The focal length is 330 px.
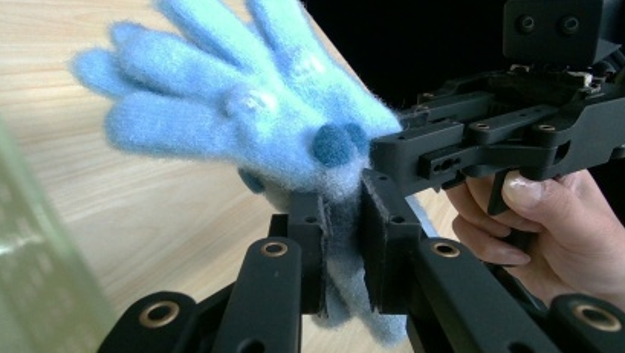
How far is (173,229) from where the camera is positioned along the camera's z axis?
22.5cm

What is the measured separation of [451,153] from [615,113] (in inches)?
3.03

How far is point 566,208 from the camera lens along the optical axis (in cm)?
15.1

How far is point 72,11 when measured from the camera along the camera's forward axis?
0.26 meters

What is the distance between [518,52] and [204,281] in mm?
235

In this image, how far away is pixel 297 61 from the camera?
0.335 feet

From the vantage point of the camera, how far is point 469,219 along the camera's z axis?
19.7 centimetres

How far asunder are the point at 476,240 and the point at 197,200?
0.19 meters

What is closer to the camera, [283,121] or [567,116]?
[283,121]

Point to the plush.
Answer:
(239, 107)

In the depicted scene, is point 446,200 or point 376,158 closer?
point 376,158

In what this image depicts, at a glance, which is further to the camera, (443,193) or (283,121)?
(443,193)

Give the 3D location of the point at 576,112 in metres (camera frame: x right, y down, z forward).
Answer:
(0.108, -0.026, 0.134)

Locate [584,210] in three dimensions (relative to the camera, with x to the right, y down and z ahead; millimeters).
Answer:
(130, 16, 158)

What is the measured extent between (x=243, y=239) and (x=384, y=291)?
0.20m

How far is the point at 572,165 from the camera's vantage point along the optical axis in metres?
0.14

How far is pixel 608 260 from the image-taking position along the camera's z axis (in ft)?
0.56

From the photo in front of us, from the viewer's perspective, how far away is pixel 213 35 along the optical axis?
9.5cm
